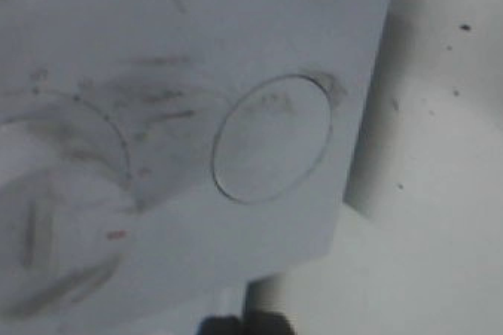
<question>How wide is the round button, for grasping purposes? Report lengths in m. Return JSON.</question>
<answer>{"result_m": 0.035}</answer>
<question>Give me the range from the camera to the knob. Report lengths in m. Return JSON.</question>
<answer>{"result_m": 0.134}</answer>
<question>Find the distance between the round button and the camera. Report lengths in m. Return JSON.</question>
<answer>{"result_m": 0.178}</answer>
